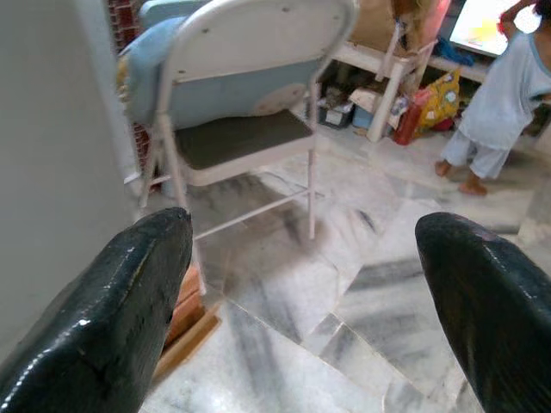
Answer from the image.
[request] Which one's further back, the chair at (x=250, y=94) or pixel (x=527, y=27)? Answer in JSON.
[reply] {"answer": "pixel (x=527, y=27)"}
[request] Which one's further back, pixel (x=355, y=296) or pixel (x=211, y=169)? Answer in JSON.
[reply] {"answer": "pixel (x=355, y=296)"}
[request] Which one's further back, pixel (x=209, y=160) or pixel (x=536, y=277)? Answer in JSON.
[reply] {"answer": "pixel (x=209, y=160)"}
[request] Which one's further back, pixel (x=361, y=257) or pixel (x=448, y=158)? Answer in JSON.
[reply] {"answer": "pixel (x=448, y=158)"}
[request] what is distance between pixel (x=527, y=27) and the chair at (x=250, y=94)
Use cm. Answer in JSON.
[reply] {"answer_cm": 97.5}
